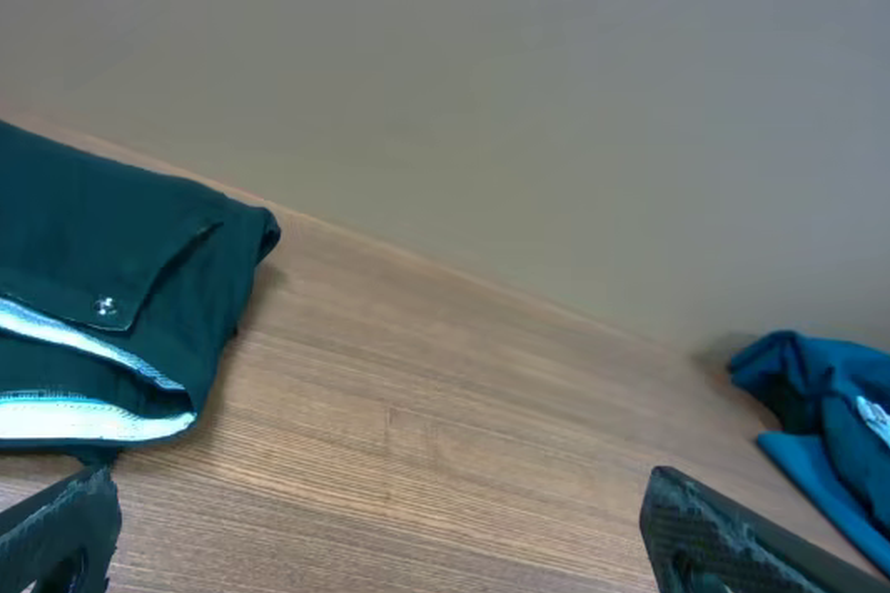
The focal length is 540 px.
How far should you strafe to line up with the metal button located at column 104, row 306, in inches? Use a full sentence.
Laterally, the metal button located at column 104, row 306 lies away from the gripper tips by 6 in left.

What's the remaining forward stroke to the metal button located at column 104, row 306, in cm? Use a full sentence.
Looking down the gripper's axis, the fingertips are behind the metal button located at column 104, row 306 by 19 cm.

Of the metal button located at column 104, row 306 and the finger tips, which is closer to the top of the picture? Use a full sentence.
The metal button located at column 104, row 306 is closer to the top edge than the finger tips.

